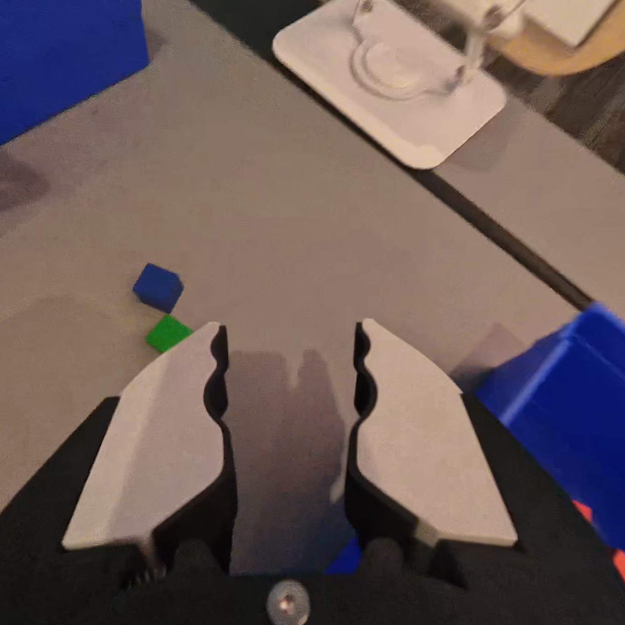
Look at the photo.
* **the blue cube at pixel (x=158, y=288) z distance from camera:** 28 cm
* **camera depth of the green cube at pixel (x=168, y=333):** 26 cm
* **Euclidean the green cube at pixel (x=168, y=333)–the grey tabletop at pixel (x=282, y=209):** 16 cm
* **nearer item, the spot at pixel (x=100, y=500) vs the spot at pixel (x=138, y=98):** the spot at pixel (x=100, y=500)
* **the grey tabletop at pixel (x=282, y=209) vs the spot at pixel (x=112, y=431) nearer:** the spot at pixel (x=112, y=431)
